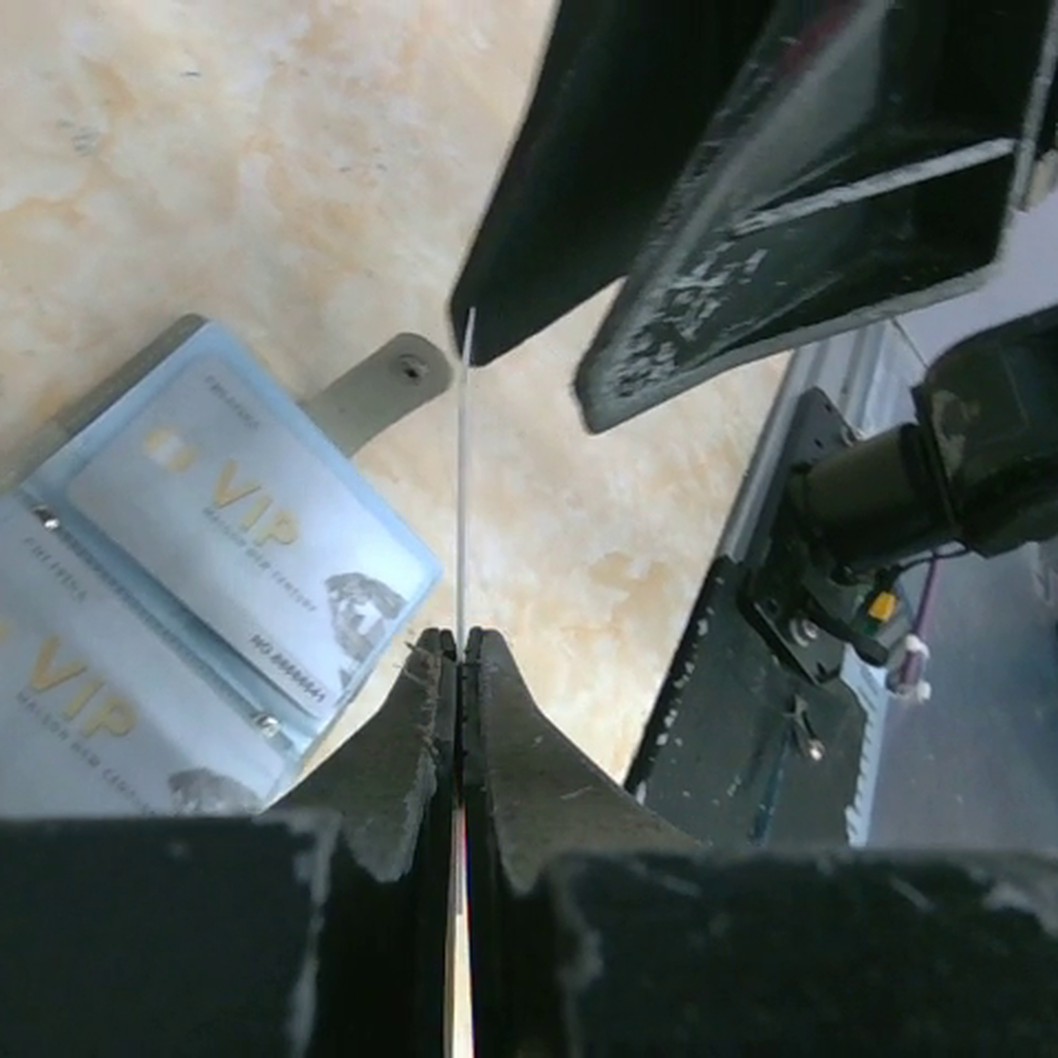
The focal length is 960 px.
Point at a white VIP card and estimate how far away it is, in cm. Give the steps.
Location: (221, 490)
Endpoints: (134, 408), (392, 636)
Size in pixels = √((392 − 134)² + (636 − 408)²) = 344 px
True size ≈ 8.9 cm
Distance = focal length × true size ÷ size in pixels = 960 × 8.9 ÷ 344 = 24.8 cm
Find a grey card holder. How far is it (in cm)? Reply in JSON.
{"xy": [45, 671], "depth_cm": 19.9}
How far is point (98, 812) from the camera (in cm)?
19.5
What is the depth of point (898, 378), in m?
0.673
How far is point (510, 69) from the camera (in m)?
0.457
